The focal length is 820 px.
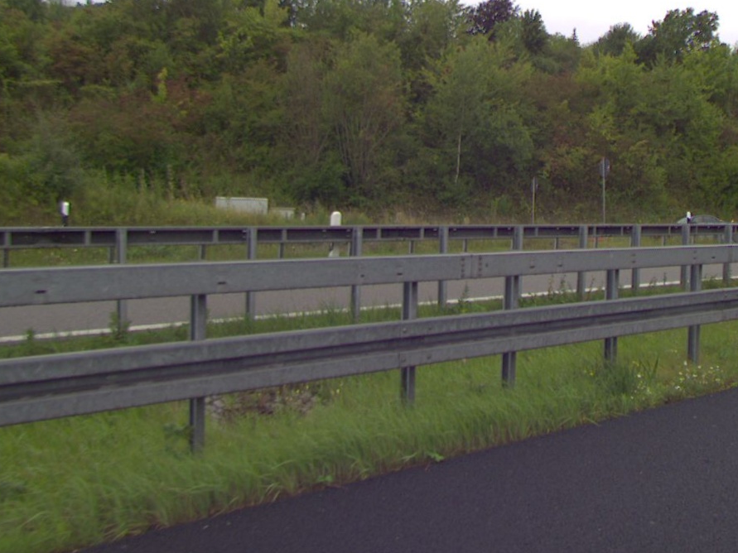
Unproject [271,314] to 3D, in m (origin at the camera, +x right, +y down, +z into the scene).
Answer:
(-1.03, 0.39, 8.98)

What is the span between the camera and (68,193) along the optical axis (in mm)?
20978

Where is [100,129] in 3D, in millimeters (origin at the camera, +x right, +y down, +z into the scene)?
(-13695, -7325, 43143)

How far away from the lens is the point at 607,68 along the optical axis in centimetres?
5809

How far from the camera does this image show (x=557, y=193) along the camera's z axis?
48999 millimetres

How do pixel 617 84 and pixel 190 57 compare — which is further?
pixel 617 84

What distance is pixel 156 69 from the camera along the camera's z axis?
160ft

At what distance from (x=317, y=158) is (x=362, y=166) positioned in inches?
98.7

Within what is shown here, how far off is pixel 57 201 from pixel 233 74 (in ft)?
101

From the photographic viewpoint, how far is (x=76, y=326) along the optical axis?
9.38m

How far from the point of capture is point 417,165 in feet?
153

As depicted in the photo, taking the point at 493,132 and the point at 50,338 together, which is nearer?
the point at 50,338

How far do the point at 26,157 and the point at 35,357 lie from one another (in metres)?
14.3

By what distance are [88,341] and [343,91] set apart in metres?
37.7

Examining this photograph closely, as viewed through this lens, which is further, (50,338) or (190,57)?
(190,57)

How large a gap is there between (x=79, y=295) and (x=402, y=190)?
41.6m

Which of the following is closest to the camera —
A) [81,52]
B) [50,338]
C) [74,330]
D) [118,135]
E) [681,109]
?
[50,338]

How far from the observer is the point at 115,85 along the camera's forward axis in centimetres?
4957

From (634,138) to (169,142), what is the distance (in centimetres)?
2783

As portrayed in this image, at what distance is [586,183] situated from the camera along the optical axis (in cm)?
4921

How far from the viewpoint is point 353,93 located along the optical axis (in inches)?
1746

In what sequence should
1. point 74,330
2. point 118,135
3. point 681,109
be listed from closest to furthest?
point 74,330 < point 118,135 < point 681,109

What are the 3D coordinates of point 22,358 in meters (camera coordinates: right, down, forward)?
(-2.93, 0.65, 7.38)
